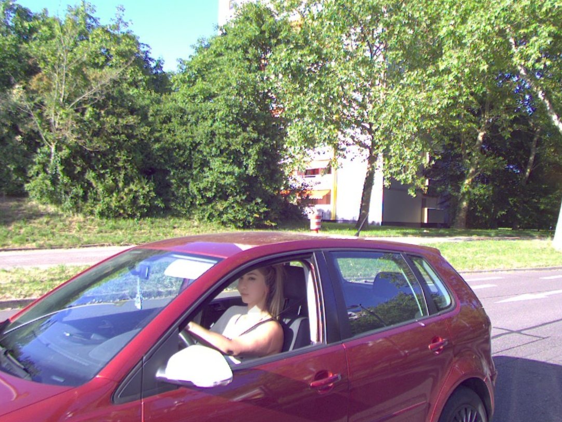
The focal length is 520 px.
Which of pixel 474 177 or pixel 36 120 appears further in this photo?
pixel 474 177

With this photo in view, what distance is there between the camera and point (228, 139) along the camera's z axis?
2246 cm

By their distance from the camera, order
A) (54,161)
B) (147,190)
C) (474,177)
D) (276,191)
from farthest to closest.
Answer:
1. (474,177)
2. (276,191)
3. (147,190)
4. (54,161)

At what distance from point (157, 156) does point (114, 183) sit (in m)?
2.37

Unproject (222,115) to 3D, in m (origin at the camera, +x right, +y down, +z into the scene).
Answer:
(-2.59, -4.02, 22.67)

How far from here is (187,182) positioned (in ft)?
72.2

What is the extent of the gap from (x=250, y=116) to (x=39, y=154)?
29.3 feet

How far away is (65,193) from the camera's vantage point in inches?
755

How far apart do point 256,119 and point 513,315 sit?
16.4 m

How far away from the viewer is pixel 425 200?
172ft

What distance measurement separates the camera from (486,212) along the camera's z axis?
38946 millimetres

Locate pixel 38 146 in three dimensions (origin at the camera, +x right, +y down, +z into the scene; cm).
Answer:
(-956, -245, 2017)

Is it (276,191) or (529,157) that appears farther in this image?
(529,157)

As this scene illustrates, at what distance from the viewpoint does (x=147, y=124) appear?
2219 cm

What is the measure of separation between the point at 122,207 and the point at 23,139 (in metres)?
4.55

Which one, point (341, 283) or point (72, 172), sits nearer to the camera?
point (341, 283)

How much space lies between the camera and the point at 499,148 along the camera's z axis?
41.7 m

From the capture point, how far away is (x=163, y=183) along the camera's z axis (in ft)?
74.7

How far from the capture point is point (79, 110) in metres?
20.4

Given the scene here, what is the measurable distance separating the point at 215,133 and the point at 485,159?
1996cm

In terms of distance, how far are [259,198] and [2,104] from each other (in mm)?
10728

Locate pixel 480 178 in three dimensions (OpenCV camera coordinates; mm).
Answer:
(15664, -2438, 41078)

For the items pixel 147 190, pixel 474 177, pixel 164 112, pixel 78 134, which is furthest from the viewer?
pixel 474 177
